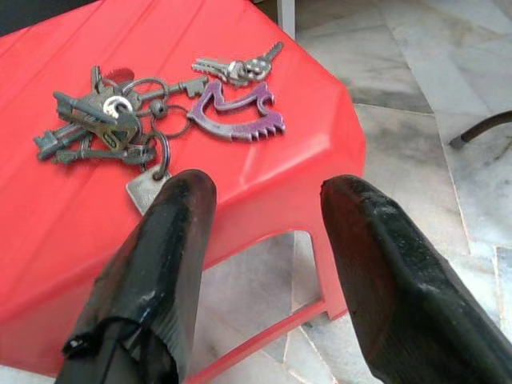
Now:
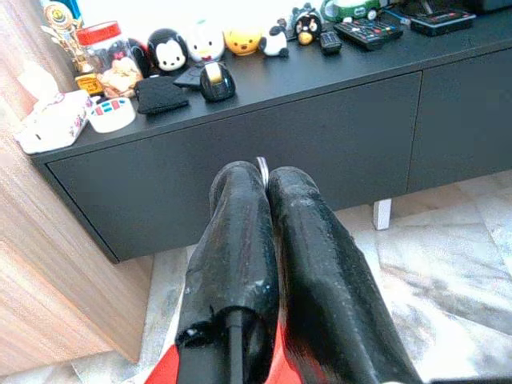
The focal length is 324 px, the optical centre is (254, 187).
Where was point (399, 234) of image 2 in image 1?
[306, 44]
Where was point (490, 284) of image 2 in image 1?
[389, 73]
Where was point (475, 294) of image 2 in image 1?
[376, 84]
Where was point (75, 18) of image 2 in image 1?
out of view
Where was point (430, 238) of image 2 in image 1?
[335, 44]
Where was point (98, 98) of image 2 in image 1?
out of view
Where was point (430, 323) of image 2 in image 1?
hidden
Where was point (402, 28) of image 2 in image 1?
out of view
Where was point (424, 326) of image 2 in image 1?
hidden
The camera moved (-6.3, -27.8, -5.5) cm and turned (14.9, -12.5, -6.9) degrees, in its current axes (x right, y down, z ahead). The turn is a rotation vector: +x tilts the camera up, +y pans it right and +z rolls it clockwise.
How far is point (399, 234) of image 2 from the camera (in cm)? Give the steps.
Match in image 1: (306, 44)
Lens distortion: small
With the camera's turn undone = (306, 44) rotated by (-14.9, 12.5, 6.9) degrees = (388, 142)
Disparity in y = 142 − 234 = -92 px
Pixels from centre = 142 − 187 = -45 px
Depth = (focal length × move down − pixels from centre × move ahead) ÷ disparity = (324 × (-27.8) − (-45) × (-5.5)) ÷ (-92) = (-9007.2 − 247.5) ÷ (-92) = -9254.7 ÷ (-92) = 100.6 cm
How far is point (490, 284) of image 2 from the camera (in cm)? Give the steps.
Match in image 1: (389, 73)
Lens distortion: small
With the camera's turn undone = (389, 73) rotated by (-14.9, 12.5, 6.9) degrees = (481, 176)
Disparity in y = 176 − 284 = -108 px
Pixels from centre = 176 − 187 = -11 px
Depth = (focal length × move down − pixels from centre × move ahead) ÷ disparity = (324 × (-27.8) − (-11) × (-5.5)) ÷ (-108) = (-9007.2 − 60.5) ÷ (-108) = -9067.7 ÷ (-108) = 84.0 cm
